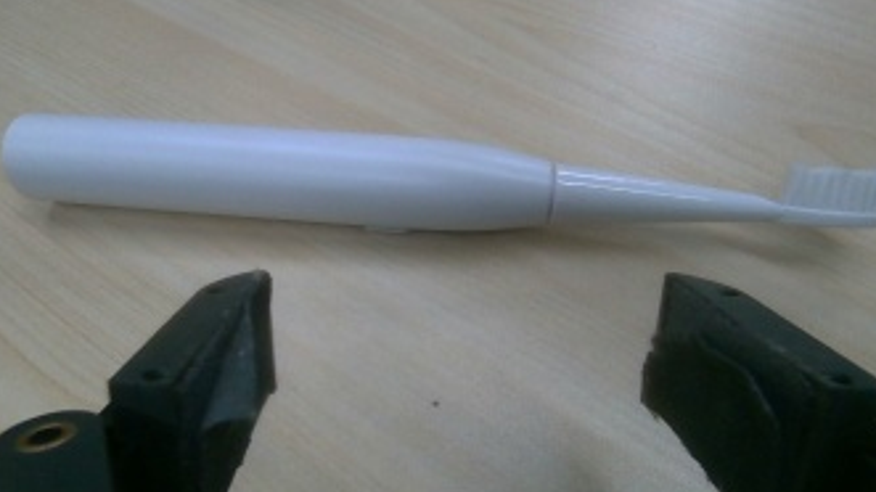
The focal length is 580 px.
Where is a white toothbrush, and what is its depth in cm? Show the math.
Location: (379, 181)
Endpoints: (442, 227), (448, 140)
Apparent size = sqrt((448 - 442)^2 + (227 - 140)^2) = 87 px
Actual size ≈ 2.3 cm
Distance from the camera = focal length * actual size / apparent size = 580 * 2.3 / 87 = 15.3 cm
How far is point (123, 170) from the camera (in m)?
0.157
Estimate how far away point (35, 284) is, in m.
0.161
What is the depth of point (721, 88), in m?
0.180
